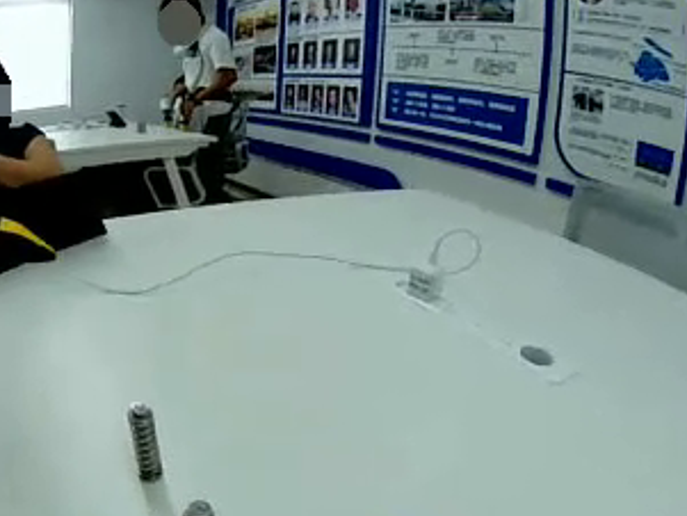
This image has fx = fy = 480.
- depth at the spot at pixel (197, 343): 0.4 m.
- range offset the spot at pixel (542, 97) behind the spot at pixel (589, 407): 1.7 m.
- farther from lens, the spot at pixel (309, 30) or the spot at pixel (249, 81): The spot at pixel (249, 81).
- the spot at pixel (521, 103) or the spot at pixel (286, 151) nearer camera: The spot at pixel (521, 103).
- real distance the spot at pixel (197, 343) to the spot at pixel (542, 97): 2.2 m.
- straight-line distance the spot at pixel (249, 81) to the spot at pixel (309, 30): 1.0 m.
